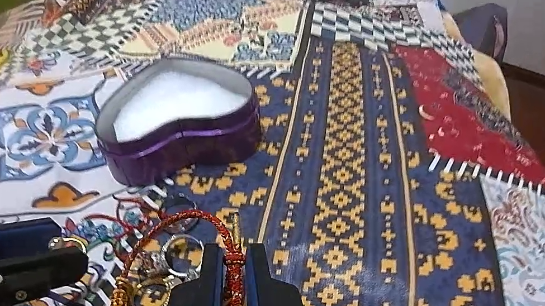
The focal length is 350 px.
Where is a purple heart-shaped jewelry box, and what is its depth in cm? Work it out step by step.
Position in the image: (199, 137)
Edge pixels: (96, 136), (256, 95)
Size in pixels = √((256 - 96)² + (136 - 95)²) = 165 px
True size ≈ 9.7 cm
Distance from the camera = focal length × true size / size in pixels = 350 × 9.7 / 165 = 20.6 cm
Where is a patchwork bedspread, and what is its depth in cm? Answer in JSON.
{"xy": [392, 195], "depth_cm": 16.8}
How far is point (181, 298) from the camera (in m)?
0.091
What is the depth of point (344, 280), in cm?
14.0
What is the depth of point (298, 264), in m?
0.150
